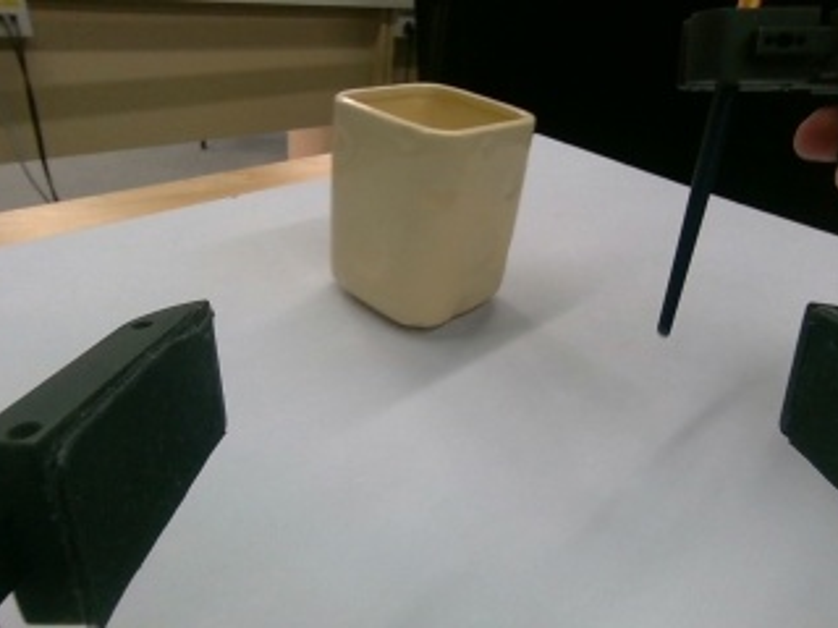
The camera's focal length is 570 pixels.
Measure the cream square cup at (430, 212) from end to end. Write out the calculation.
Real span ≈ 14.1 cm
Endpoints: (427, 326), (434, 85)
Span in pixels = √((434 − 427)² + (326 − 85)²) = 241 px
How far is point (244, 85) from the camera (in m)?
1.63
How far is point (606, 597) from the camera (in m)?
0.20
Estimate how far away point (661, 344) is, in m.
0.33
